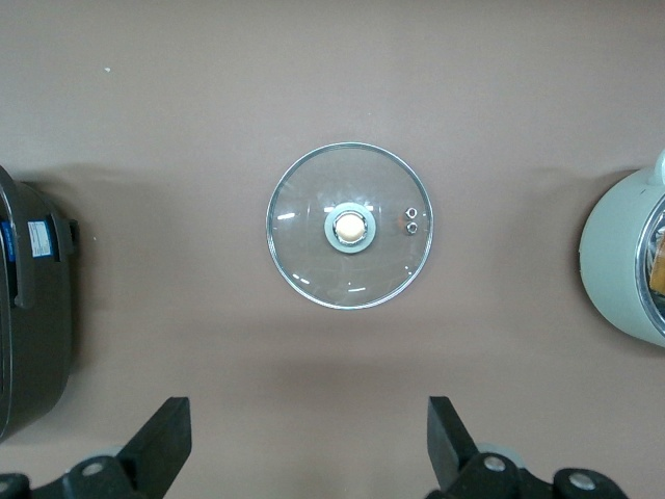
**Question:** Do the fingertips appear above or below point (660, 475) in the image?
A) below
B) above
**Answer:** B

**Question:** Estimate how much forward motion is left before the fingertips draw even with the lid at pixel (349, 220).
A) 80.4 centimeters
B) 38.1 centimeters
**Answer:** B

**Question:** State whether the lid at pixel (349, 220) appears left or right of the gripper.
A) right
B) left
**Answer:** A

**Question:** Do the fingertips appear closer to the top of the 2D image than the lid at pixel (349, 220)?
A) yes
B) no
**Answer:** B

